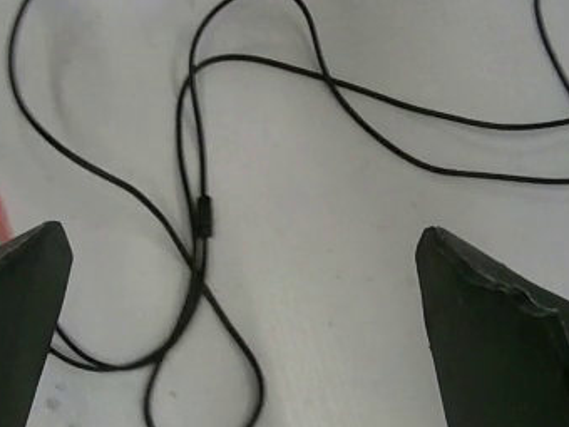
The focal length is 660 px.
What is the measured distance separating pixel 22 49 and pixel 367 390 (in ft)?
0.84

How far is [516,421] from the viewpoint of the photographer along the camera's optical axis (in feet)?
0.32

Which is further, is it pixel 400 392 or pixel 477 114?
pixel 477 114

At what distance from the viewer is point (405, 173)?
35.8 centimetres

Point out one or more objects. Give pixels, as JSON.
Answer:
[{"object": "loose black cord", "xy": [206, 216]}]

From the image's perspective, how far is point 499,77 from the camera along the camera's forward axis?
15.00 inches

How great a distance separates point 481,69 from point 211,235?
186 mm

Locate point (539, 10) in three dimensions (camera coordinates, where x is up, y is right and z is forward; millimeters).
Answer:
(125, 157, 397)

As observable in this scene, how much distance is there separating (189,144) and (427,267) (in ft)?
0.73

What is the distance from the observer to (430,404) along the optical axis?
32.6cm

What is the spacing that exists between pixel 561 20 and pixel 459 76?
8.0 centimetres

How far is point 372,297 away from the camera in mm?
338

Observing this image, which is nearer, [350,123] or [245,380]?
[245,380]

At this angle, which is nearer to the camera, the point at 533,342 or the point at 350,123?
the point at 533,342

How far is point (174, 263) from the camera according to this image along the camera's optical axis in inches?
13.03

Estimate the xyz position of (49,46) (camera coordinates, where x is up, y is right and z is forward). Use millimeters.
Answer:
(93, -131, 355)

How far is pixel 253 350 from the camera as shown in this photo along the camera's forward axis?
1.063ft

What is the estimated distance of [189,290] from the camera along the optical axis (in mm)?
326
